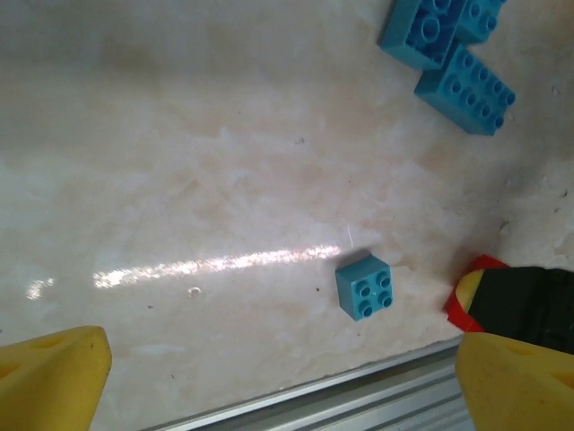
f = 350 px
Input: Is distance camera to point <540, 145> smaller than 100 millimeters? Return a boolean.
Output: false
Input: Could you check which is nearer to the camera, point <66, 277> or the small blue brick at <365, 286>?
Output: point <66, 277>
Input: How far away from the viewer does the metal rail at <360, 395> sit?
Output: about 295 millimeters
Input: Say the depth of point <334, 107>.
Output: about 206 millimeters
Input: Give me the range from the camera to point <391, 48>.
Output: about 196 millimeters
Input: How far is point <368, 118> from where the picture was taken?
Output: about 217 millimeters
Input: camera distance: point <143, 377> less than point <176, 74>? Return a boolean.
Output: false
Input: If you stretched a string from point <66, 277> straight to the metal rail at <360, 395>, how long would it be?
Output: about 243 millimeters
